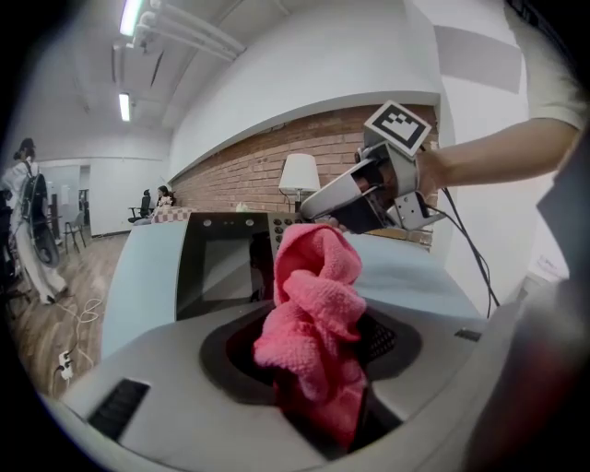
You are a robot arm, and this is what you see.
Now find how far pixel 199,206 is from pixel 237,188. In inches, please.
40.7
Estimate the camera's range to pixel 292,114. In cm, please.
67.3
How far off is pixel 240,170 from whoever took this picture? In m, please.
1.113
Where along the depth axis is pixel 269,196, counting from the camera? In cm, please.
95.4
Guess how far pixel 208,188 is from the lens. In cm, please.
149.1
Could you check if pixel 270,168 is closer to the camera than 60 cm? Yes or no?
no
